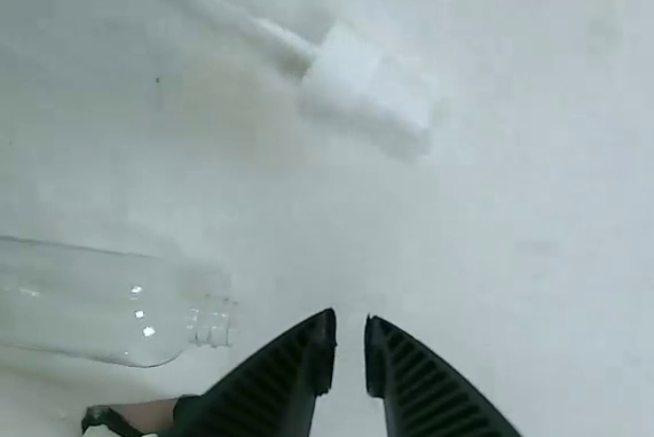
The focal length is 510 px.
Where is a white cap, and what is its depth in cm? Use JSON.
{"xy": [355, 85], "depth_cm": 17.0}
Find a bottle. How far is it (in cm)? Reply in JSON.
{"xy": [133, 310], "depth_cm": 22.5}
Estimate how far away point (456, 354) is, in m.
0.23
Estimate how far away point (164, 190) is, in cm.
19.7
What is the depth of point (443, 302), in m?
0.21
